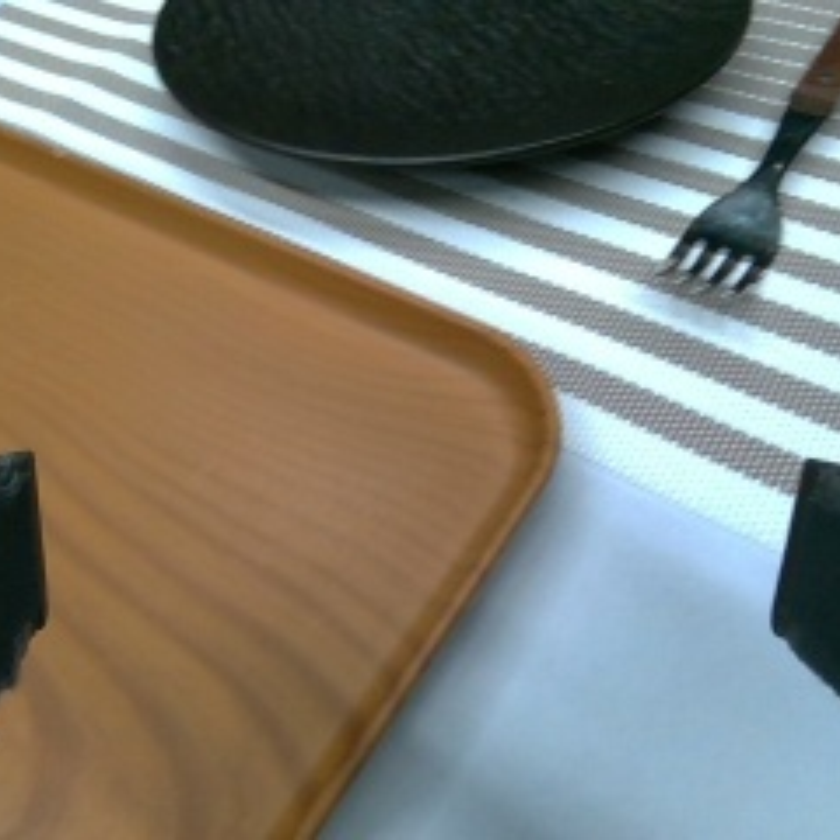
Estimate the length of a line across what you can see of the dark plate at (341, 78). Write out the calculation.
Actual span ~ 17.1 cm
Opposite edges: (166, 82), (701, 82)
Apparent span = 701 - 166 = 535 px
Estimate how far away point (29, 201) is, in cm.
25.8
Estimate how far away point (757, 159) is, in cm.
23.4
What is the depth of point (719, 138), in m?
0.242
